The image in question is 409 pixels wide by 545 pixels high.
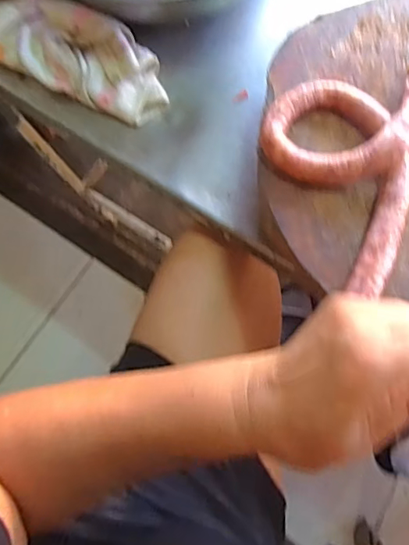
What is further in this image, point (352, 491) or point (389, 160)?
point (352, 491)

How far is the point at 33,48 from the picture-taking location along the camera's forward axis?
540 millimetres

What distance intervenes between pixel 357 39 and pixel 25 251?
39.13 inches

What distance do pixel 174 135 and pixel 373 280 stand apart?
28.4 cm

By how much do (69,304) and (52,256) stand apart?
0.407 feet

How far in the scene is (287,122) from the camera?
16.41 inches

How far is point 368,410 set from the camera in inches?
10.35

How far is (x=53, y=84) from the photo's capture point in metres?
0.540

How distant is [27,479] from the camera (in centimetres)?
35.3

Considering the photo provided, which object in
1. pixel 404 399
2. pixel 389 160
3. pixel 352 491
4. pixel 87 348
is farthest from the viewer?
pixel 87 348

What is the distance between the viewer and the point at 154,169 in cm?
52.9

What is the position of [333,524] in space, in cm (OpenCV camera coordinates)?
(24.5, 43.8, 102.1)

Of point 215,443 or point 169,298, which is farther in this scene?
point 169,298

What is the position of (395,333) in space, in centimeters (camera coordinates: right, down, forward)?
(10.1, 3.0, 26.4)

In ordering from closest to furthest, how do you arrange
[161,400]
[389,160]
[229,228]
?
[161,400] < [389,160] < [229,228]

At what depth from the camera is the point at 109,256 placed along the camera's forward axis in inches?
48.57

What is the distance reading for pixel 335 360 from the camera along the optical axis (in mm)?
268

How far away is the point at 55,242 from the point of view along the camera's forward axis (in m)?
1.238

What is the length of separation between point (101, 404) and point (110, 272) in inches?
34.13

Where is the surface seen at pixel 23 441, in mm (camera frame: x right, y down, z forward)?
(-110, 97, 359)

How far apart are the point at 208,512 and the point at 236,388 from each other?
0.209 m

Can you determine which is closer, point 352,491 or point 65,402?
point 65,402

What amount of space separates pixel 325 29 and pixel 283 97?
4.40 inches
